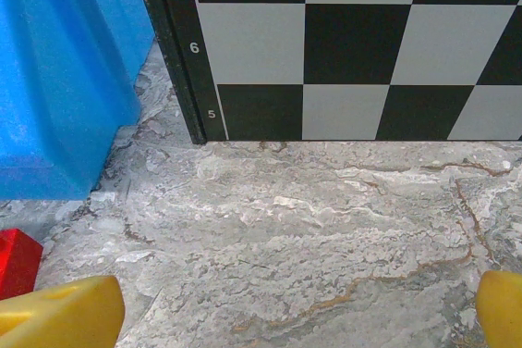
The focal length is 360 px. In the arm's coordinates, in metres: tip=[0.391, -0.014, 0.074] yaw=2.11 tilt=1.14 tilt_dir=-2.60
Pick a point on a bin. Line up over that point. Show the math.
Bin: pixel (56, 71)
Spot straight below the gripper: (300, 343)
Error right in the picture: about -0.089 m
Error up in the picture: about 0.077 m
Picture right, in the arm's axes = (cos(yaw), sin(yaw)) = (cos(2.11), sin(2.11)) = (-0.513, 0.858)
Picture up, in the arm's axes = (-sin(yaw), cos(yaw)) = (-0.858, -0.513)
Move = error right * picture right + error up * picture up = -0.089 * (-0.513, 0.858) + 0.077 * (-0.858, -0.513) = (-0.020, -0.116) m
Target = tip + move = (0.391, -0.014) + (-0.020, -0.116) = (0.371, -0.130) m
Distance to move = sqrt((-0.020)^2 + (-0.116)^2) = 0.118 m
Lined up before moving (within 0.02 m)? 0.118 >= 0.02, so no
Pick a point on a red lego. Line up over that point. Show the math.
Red lego: pixel (16, 260)
Spot straight below the gripper: (300, 343)
Error right in the picture: about -0.112 m
Error up in the picture: about 0.027 m
Picture right, in the arm's axes = (cos(yaw), sin(yaw)) = (cos(2.11), sin(2.11)) = (-0.513, 0.858)
Picture up, in the arm's axes = (-sin(yaw), cos(yaw)) = (-0.858, -0.513)
Move = error right * picture right + error up * picture up = -0.112 * (-0.513, 0.858) + 0.027 * (-0.858, -0.513) = (0.034, -0.110) m
Target = tip + move = (0.391, -0.014) + (0.034, -0.110) = (0.425, -0.124) m
Distance to move = sqrt(0.034^2 + (-0.110)^2) = 0.115 m
Lined up before moving (within 0.02 m)? 0.115 >= 0.02, so no
